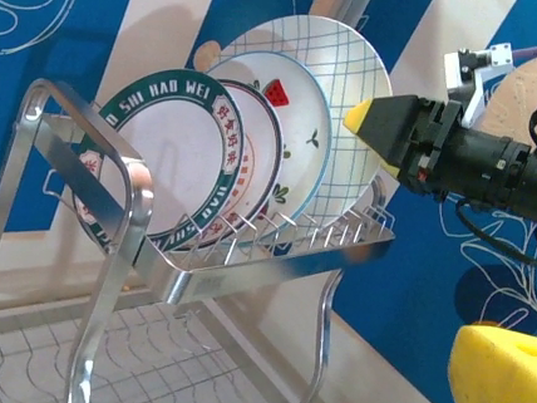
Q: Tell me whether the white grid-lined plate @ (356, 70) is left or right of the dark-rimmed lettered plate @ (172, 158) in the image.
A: Right
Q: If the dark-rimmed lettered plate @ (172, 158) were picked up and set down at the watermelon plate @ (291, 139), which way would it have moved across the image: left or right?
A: Right
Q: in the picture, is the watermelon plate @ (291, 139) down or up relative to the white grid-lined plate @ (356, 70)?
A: Down
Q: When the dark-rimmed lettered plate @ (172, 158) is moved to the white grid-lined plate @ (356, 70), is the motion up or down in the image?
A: Up
